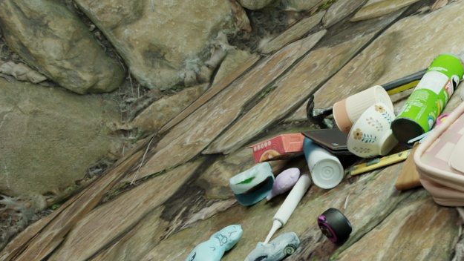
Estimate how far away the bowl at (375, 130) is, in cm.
130.4
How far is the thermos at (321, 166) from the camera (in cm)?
141.7
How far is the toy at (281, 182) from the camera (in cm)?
143.6
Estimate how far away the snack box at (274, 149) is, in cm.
156.3
